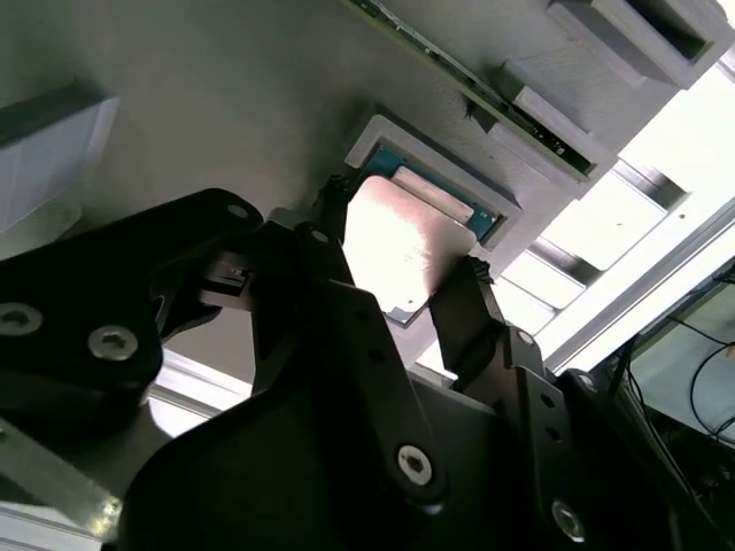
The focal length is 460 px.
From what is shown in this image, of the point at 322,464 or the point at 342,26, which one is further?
the point at 342,26

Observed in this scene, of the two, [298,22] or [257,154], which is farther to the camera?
[257,154]

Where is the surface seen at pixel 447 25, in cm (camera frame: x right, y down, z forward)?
(2.3, -6.8, 12.5)

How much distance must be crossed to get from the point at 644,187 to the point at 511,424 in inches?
4.62

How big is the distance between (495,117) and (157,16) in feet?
0.320

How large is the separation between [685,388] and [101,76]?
1.478 m

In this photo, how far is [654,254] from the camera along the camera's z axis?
17.5 cm

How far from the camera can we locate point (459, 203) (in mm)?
142

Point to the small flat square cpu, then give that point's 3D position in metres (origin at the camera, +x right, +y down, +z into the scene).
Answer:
[403,243], at (0.012, -0.009, 0.145)

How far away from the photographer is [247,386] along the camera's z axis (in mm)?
219

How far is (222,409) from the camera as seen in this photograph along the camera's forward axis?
229 mm

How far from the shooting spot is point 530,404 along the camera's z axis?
8.9 centimetres

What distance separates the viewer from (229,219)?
4.03 inches

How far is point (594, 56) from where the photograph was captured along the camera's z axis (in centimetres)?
12.9

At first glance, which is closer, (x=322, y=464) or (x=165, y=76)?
(x=322, y=464)

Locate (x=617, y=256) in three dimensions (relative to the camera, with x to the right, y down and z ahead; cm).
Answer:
(9.8, -0.7, 17.6)

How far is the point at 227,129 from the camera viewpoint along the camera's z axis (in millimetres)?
143

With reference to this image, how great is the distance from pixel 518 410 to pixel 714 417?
158.4 cm
